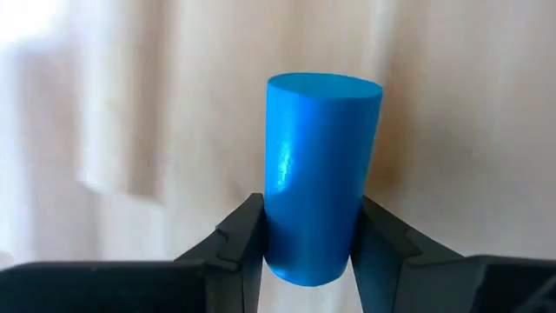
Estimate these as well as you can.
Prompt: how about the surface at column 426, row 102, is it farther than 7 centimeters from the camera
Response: yes

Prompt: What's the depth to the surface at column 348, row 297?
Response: The range from the camera to the surface at column 348, row 297 is 12.2 centimeters.

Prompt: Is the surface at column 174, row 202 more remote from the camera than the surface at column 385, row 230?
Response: yes

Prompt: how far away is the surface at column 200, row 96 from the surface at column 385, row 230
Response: From the surface at column 385, row 230 to the surface at column 200, row 96 it is 9.0 centimeters.

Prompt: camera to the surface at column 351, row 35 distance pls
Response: The surface at column 351, row 35 sits 10.6 centimeters from the camera.

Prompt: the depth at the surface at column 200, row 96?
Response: From where the picture was taken, the surface at column 200, row 96 is about 12.1 centimeters away.

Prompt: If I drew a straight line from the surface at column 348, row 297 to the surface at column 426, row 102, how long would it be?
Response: As the crow flies, the surface at column 348, row 297 to the surface at column 426, row 102 is 8.7 centimeters.

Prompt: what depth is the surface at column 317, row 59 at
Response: Seen from the camera, the surface at column 317, row 59 lies at a depth of 11.0 centimeters.

